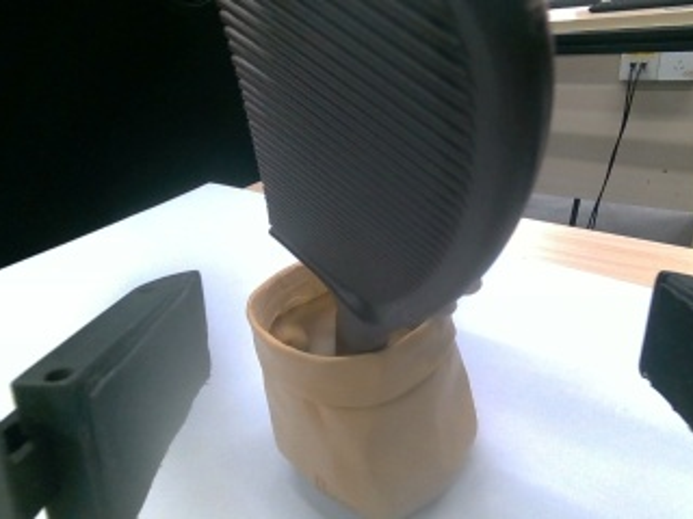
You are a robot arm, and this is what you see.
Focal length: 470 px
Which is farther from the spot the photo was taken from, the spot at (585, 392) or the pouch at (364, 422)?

The spot at (585, 392) is further away.

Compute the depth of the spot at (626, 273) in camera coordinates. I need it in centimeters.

It's roughly 32.1 cm from the lens.

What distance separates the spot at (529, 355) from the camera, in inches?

I'd estimate 9.5 in.

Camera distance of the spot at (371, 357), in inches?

I'd say 5.6 in.

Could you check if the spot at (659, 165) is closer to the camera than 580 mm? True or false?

False.

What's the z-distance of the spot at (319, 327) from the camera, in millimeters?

It's about 211 mm away.

